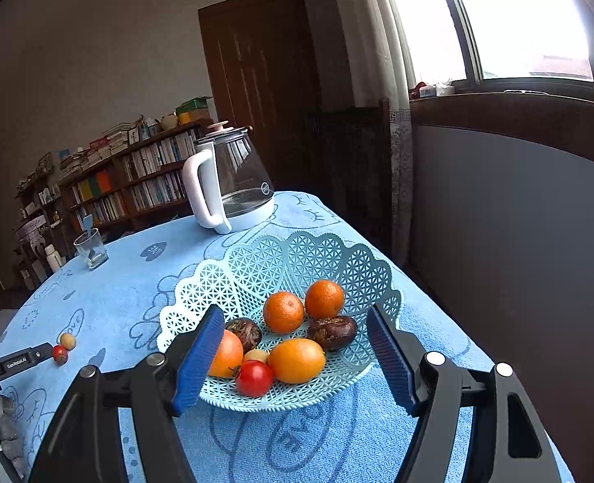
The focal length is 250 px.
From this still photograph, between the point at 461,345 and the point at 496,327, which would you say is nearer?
the point at 461,345

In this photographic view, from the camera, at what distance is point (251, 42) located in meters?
1.438

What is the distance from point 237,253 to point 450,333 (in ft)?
0.802

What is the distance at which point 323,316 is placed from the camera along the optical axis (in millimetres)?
227

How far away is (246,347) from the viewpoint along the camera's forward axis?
0.670 feet

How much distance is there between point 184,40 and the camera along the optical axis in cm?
136.3

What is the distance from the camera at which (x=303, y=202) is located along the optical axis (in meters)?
0.537

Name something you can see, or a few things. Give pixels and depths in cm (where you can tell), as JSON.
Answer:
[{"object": "basket", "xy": [255, 263], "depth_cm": 29.8}, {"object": "loose tomato", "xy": [60, 353]}]

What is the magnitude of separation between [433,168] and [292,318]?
2.898ft

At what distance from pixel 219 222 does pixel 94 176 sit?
2.077 m

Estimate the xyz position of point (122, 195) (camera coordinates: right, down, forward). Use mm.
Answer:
(-1438, -386, 1712)

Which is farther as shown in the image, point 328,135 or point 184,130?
point 184,130

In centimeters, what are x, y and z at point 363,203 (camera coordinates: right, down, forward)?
(32.7, -18.4, 120.3)

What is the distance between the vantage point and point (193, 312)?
9.32 inches

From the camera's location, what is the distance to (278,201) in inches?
21.95

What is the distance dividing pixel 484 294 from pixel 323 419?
754mm

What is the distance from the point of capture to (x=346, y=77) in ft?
3.712

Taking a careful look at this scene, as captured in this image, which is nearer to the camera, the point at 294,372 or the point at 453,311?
the point at 294,372
